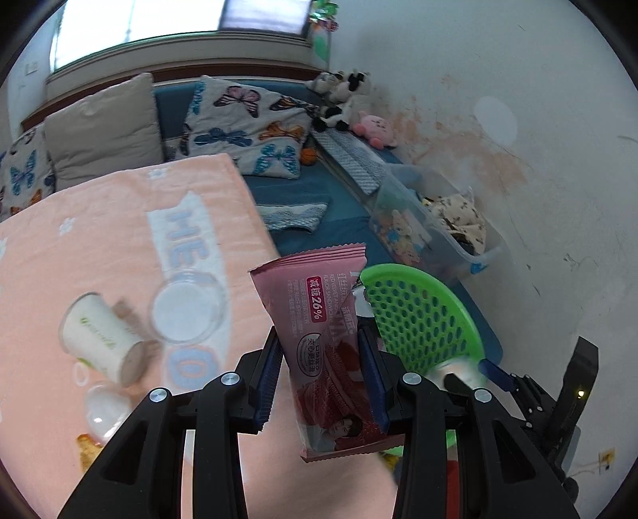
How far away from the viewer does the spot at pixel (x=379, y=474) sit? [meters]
0.18 m
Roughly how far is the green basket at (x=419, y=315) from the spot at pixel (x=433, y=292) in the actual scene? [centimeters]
6 cm
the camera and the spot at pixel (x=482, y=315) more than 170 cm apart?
Nope
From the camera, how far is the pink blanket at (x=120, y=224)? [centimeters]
28 cm
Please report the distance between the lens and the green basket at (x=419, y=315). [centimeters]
40 cm
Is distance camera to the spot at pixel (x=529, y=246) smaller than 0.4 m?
Nope
